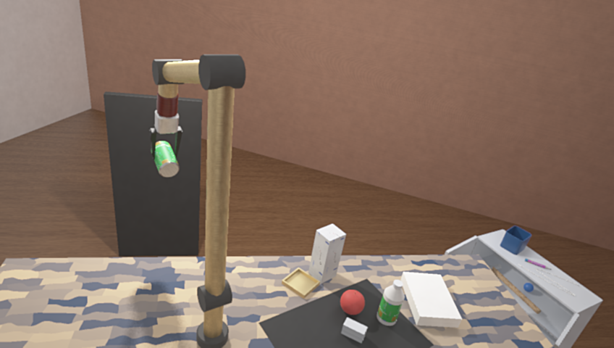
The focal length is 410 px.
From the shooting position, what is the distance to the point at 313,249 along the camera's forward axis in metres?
1.48

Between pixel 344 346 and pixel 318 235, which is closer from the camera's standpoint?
pixel 344 346

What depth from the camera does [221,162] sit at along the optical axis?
92.6cm

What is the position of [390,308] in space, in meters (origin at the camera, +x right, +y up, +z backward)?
(0.274, -0.439, -1.330)

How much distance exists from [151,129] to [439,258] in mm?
1248

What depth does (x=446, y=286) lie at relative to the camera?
1.58m

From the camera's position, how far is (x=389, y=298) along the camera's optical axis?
1320 mm

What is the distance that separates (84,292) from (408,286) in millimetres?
1102

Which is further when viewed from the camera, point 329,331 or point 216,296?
point 329,331

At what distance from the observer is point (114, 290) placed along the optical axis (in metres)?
1.33

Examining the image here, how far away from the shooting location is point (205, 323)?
1166mm

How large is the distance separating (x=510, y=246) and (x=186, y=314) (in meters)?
1.54

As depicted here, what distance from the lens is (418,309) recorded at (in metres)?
1.39

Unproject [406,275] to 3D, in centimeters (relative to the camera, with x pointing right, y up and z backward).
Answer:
(37.6, -38.4, -153.6)

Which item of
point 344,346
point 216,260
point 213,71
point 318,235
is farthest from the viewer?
point 318,235

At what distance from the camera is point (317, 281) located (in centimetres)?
148.3

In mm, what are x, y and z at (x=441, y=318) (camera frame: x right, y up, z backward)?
(455, -489, -1377)

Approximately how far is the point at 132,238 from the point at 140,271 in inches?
54.29

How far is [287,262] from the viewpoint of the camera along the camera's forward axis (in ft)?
5.14

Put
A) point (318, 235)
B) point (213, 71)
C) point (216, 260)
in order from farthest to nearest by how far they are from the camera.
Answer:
1. point (318, 235)
2. point (216, 260)
3. point (213, 71)

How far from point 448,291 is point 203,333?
2.873ft

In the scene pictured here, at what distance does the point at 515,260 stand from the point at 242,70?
168.4 centimetres

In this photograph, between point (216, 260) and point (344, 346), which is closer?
point (216, 260)
